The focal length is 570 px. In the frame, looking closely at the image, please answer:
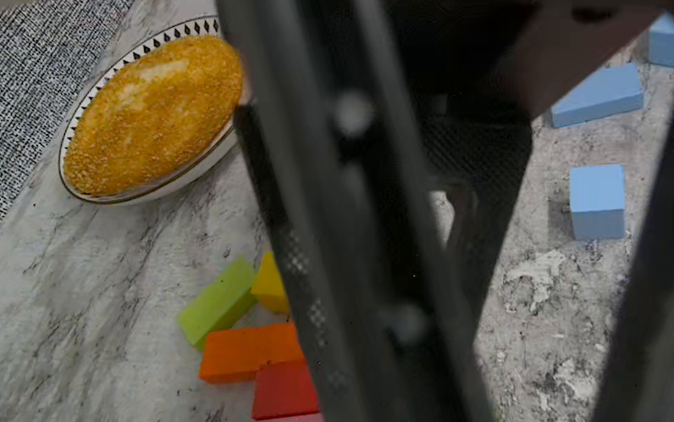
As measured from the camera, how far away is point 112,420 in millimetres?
398

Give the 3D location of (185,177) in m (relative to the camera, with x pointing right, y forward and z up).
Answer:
(-0.115, 0.461, 0.026)

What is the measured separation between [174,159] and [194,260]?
0.078 meters

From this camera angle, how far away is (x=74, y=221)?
52.6 centimetres

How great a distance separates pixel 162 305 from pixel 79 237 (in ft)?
0.421

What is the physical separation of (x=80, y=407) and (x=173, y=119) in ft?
0.667

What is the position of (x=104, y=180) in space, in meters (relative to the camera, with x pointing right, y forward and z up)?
(-0.178, 0.468, 0.024)

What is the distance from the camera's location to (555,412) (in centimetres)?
28.6

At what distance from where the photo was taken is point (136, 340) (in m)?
0.426

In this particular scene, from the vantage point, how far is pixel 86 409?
0.412 metres

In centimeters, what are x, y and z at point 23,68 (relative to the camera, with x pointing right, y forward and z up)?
(-33.1, 64.6, 14.5)

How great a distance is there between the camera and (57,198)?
55.4 cm

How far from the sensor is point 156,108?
459 mm

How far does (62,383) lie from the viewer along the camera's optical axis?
0.433 metres

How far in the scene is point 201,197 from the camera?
0.479 m
